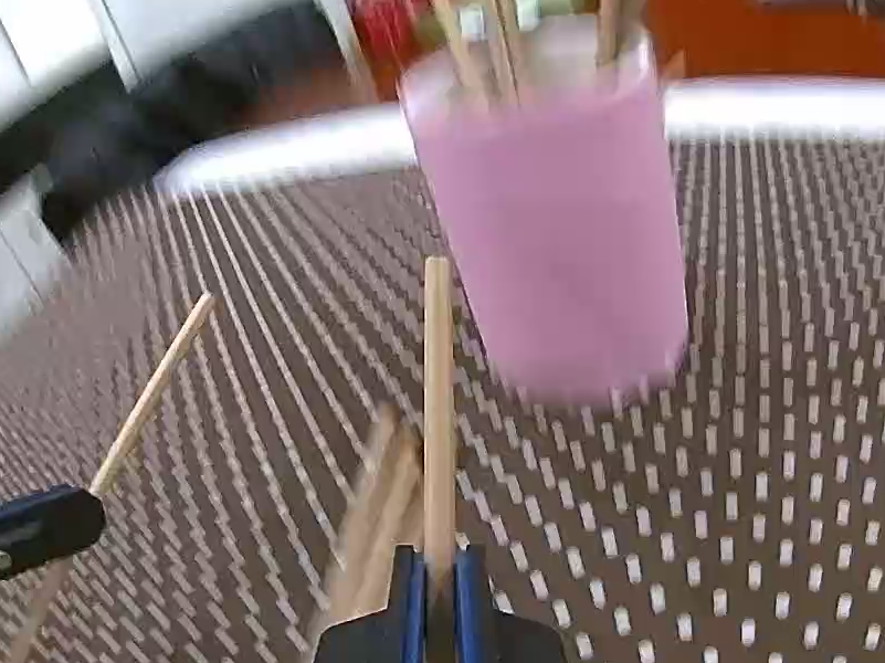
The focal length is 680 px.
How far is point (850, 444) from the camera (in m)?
0.185
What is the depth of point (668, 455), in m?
0.207
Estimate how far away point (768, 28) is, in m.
0.488
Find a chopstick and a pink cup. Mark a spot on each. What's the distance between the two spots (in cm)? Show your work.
Chopstick: pixel (634, 1), depth ≈ 18.4 cm
Pink cup: pixel (555, 191), depth ≈ 18.1 cm
Offset in the image plane ≈ 7.5 cm
Depth offset = 18.4 - 18.1 = 0.3 cm
Distance = sqrt(offset in the image plane^2 + depth offset^2) = sqrt(7.5^2 + 0.3^2) = 7.5 cm
